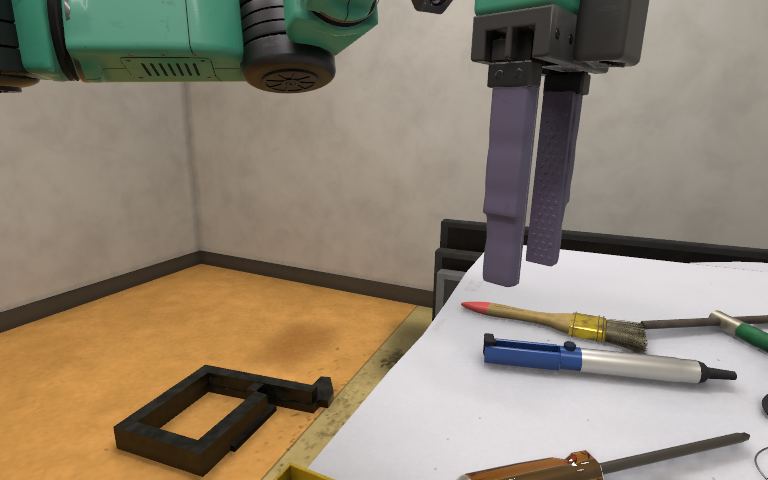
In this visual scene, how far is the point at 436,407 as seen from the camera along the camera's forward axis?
31.8 centimetres

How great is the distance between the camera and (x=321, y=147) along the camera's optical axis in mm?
2452

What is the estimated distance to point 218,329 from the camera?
6.874 ft

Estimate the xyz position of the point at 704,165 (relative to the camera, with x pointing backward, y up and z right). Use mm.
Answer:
(-1743, 286, 1232)

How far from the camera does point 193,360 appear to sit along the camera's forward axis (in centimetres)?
182.4

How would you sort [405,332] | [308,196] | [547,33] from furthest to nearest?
[308,196]
[405,332]
[547,33]

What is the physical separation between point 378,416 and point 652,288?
16.50 inches

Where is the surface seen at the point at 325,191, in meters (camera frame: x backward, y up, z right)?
(-2.504, 0.268, -0.323)

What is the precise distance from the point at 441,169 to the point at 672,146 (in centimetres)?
94.9

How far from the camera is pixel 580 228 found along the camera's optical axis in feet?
6.510

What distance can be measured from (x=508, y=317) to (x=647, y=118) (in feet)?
5.597

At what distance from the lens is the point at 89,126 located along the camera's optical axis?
2.284 m

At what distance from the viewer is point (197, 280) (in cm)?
272.4

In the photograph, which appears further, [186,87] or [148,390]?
[186,87]

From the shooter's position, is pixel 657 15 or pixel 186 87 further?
pixel 186 87

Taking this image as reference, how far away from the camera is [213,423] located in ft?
4.755

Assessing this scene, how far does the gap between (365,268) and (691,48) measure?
1.725 m

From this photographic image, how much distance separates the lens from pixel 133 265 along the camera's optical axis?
8.530 feet

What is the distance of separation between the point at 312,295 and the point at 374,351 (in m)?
0.718

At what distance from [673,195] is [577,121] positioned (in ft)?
6.156

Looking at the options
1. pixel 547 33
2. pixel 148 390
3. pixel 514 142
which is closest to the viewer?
pixel 547 33

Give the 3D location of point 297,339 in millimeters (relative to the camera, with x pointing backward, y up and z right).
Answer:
(-2011, -441, -384)

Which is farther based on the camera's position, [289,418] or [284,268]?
[284,268]
